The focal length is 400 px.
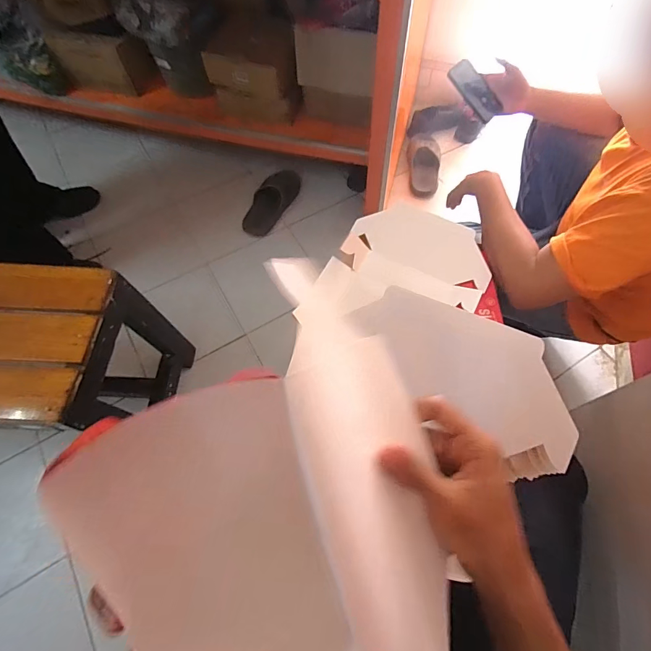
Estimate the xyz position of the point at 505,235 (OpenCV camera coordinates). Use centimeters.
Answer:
(34.0, -17.0, 73.0)

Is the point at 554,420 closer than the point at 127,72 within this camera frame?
Yes

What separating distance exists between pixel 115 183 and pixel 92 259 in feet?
0.953

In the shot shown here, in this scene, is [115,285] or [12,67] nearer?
[115,285]

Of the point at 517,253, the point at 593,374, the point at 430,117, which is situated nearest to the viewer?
the point at 517,253

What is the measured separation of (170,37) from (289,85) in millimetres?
321

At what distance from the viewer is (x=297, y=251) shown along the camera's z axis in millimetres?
1325

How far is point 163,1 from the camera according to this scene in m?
1.009

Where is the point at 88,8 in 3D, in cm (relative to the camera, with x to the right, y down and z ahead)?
(-63.3, -85.2, 108.2)

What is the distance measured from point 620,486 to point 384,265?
0.513 metres

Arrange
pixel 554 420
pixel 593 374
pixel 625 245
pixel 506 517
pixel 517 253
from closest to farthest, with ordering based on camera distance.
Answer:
pixel 506 517
pixel 554 420
pixel 625 245
pixel 517 253
pixel 593 374

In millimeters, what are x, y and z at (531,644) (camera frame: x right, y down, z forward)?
(145, 223, 283)

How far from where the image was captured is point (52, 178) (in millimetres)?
1326

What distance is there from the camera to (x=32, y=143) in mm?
1315

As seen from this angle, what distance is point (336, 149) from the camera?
1237mm

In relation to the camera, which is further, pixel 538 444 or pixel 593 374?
pixel 593 374

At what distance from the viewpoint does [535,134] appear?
980mm

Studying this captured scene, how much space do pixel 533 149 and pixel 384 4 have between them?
52.7cm

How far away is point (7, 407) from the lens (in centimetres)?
90.3

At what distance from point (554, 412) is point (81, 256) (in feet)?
4.250

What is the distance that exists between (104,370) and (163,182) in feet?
2.666

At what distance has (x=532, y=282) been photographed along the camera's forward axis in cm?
69.9

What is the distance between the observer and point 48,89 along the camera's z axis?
4.030ft
